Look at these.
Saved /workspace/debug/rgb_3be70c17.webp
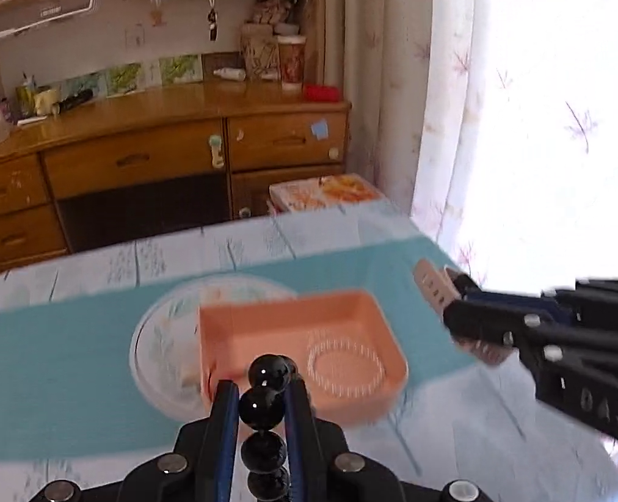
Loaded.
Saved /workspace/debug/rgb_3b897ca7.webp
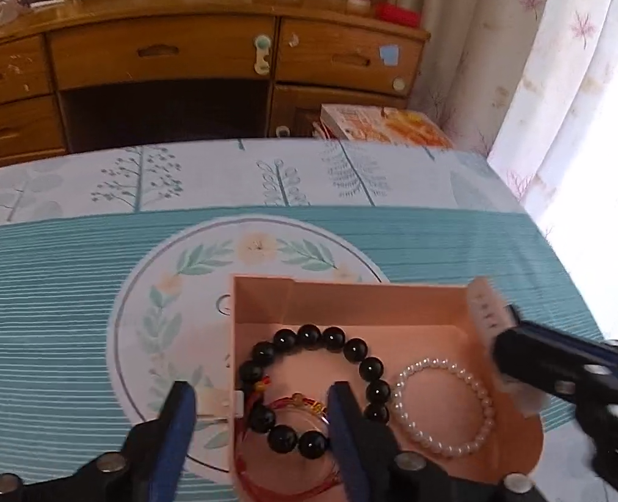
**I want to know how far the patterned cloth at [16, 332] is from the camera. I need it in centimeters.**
19.3 cm

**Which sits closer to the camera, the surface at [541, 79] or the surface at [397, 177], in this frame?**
The surface at [397, 177]

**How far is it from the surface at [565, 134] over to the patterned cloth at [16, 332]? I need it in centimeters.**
67.9 cm

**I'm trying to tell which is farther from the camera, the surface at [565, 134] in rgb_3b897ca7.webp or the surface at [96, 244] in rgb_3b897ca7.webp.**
The surface at [565, 134] in rgb_3b897ca7.webp

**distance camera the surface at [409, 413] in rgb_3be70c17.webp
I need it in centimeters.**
31.6 cm

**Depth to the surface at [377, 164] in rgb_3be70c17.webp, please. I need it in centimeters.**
101.5 cm

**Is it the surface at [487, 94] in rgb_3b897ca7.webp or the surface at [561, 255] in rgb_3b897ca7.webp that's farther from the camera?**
The surface at [487, 94] in rgb_3b897ca7.webp

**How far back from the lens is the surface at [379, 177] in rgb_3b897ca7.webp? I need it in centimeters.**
37.6 cm

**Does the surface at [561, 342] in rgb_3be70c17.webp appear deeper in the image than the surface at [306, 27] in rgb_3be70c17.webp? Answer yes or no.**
No

